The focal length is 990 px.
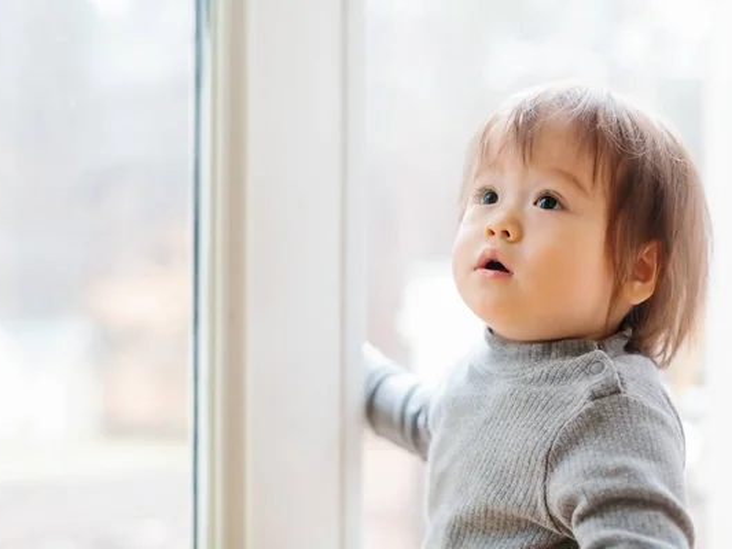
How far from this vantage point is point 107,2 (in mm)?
728

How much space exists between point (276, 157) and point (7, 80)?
0.21 m

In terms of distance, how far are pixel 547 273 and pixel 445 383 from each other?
167 mm

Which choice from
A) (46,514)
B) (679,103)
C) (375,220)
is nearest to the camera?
(46,514)

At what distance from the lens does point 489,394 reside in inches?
30.9

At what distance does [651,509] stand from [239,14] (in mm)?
461

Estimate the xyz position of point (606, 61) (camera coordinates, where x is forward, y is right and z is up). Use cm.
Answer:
(118, 28, 25)

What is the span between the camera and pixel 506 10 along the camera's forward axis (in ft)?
3.63

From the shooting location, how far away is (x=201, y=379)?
0.78 meters

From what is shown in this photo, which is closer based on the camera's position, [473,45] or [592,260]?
[592,260]

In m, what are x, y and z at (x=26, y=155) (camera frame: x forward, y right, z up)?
(0.68, -0.23, 0.08)

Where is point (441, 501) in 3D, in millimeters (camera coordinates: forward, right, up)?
(788, 60, -181)

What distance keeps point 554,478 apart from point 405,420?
0.66ft

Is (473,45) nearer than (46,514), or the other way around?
(46,514)

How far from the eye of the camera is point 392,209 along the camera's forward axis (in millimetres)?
1031

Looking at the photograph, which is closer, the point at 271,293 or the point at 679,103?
the point at 271,293

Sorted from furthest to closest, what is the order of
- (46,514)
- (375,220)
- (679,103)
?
(679,103), (375,220), (46,514)

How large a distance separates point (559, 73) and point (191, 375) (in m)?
0.59

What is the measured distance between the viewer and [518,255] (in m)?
0.75

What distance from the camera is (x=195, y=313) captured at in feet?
2.56

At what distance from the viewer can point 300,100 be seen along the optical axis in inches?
31.1

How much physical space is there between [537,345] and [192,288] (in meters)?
0.27

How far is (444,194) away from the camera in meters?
1.07
